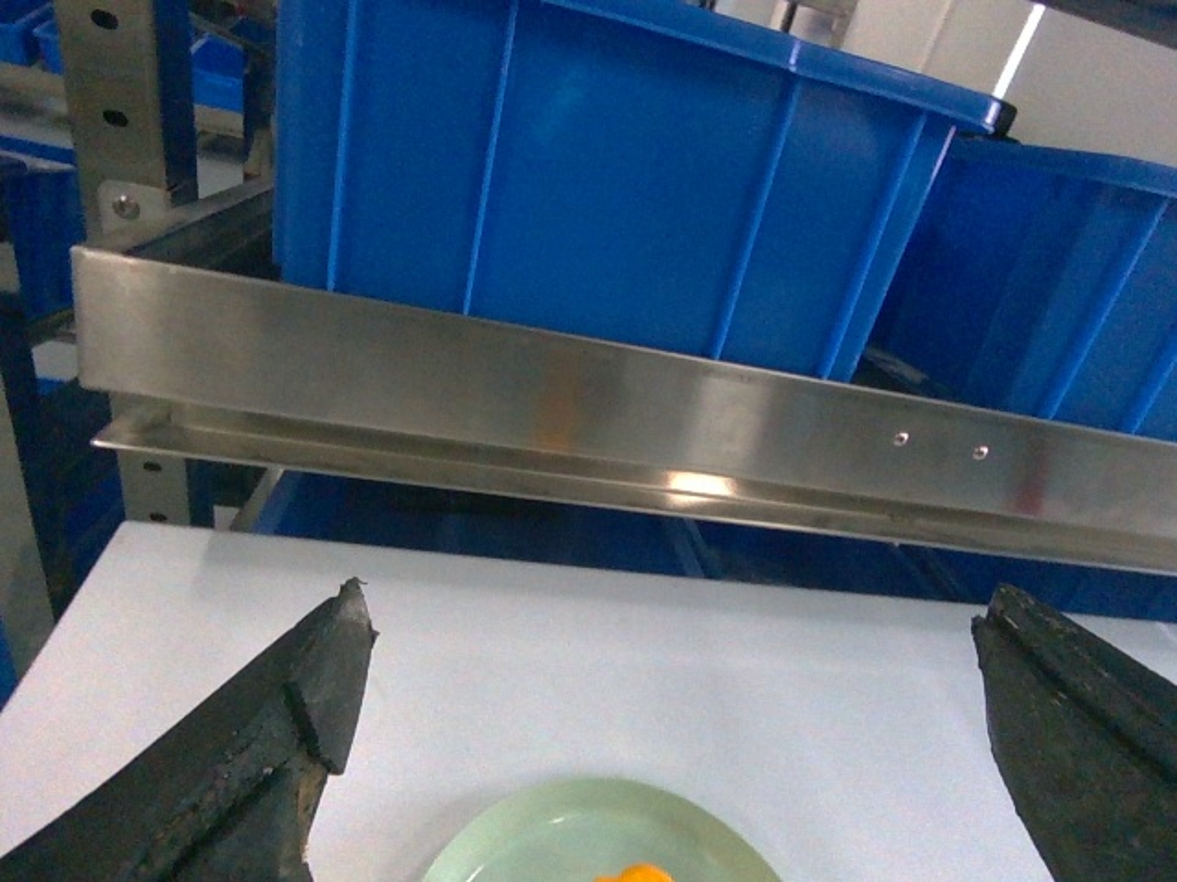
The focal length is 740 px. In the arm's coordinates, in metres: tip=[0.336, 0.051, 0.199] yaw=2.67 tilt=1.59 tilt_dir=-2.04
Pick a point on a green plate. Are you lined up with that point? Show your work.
Green plate: at (554, 836)
Going straight down, the gripper lands: below the image
Offset right in the image ≈ 0.022 m
Offset up in the image ≈ 0.133 m
Image right, in the arm's axes = (cos(yaw), sin(yaw)) = (cos(2.67), sin(2.67)) = (-0.891, 0.454)
Image up, in the arm's axes = (-sin(yaw), cos(yaw)) = (-0.454, -0.891)
Move = offset right × image right + offset up × image up = 0.022 × (-0.891, 0.454) + 0.133 × (-0.454, -0.891) = (-0.080, -0.109) m
Target = tip + move = (0.336, 0.051) + (-0.080, -0.109) = (0.256, -0.058) m
Distance to move = √((-0.080)² + (-0.109)²) = 0.135 m
Lined up (within 0.02 m)? 0.135 ≥ 0.02, so no
